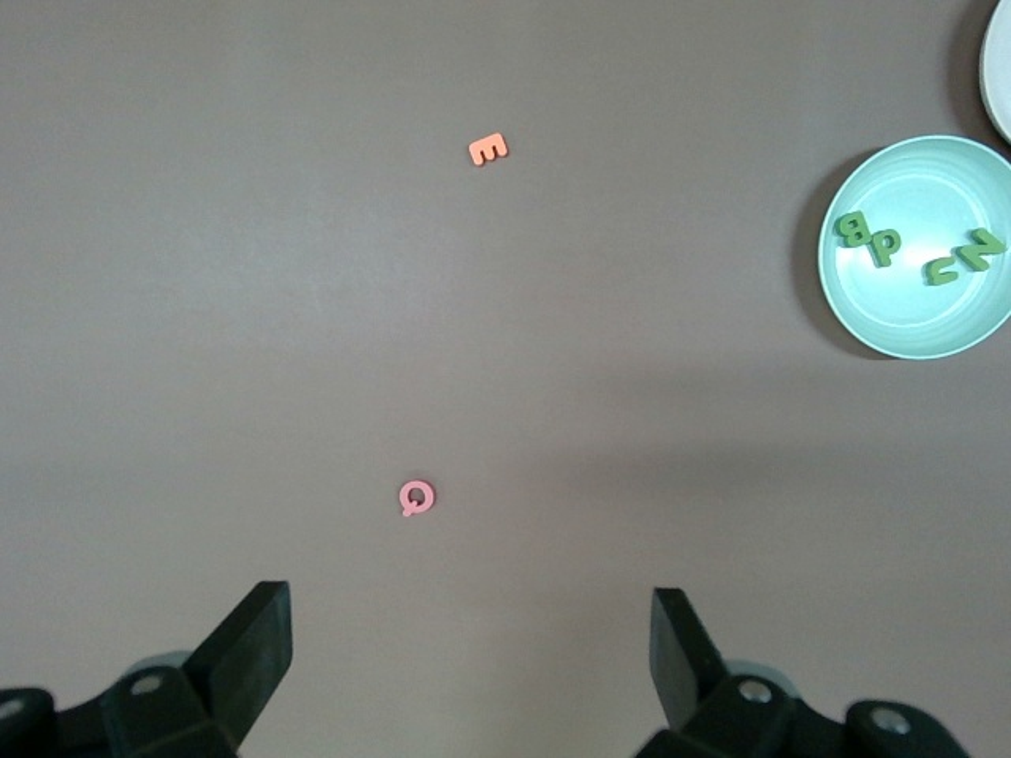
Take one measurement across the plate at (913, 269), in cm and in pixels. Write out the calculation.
True size ≈ 19.6 cm
Edges: (914, 139), (914, 359)
Size in pixels = 359 − 139 = 220 px
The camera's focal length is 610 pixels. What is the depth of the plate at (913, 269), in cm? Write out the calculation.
Distance from the camera = focal length × true size / size in pixels = 610 × 19.6 / 220 = 54.3 cm
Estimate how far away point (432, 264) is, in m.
0.57
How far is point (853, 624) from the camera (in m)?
0.61
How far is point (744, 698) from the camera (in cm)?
10.3
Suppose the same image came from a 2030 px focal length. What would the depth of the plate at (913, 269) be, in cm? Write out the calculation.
Distance from the camera = focal length × true size / size in pixels = 2030 × 19.6 / 220 = 180.9 cm
